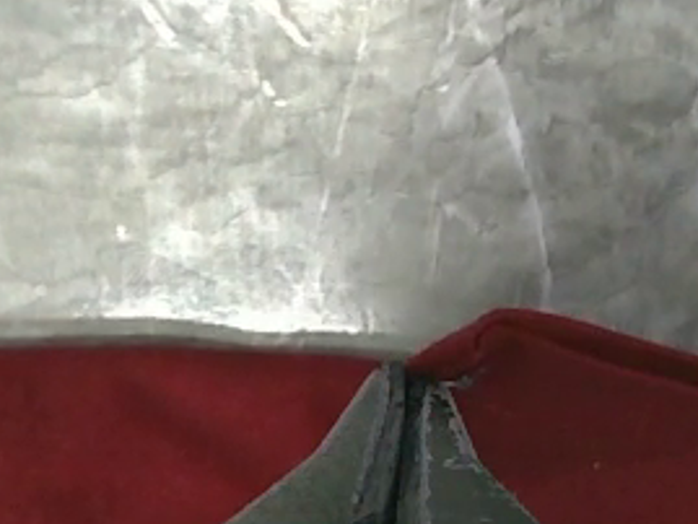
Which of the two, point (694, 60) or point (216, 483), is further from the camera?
point (216, 483)

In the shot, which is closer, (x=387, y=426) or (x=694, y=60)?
(x=387, y=426)

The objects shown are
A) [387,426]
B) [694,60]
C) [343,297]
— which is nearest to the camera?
[387,426]

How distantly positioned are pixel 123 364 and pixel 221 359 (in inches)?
0.74

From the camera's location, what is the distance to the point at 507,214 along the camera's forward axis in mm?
187

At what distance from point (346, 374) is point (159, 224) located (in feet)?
0.148

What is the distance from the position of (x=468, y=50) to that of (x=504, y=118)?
1.4 cm

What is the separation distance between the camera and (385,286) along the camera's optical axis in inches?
7.64

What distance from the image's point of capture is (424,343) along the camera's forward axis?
19.7cm

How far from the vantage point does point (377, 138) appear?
0.611ft

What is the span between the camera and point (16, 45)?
18.9 centimetres

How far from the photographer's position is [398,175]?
0.188 meters

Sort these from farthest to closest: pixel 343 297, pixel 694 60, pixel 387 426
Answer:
pixel 343 297
pixel 694 60
pixel 387 426

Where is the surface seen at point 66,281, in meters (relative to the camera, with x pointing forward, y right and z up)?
(0.201, -0.054, -0.004)

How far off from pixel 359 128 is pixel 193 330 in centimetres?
5.2

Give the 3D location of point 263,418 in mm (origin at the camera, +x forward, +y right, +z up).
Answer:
(196, -16, -30)

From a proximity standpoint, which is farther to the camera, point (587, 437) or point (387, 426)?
point (587, 437)

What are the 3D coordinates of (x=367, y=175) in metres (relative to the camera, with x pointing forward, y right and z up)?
(0.188, 0.004, 0.016)

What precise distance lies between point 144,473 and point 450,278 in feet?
0.228

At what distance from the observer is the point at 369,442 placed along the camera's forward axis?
4.42 inches

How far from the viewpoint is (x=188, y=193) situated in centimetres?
19.3

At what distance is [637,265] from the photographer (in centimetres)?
18.7

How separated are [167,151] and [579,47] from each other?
77 mm
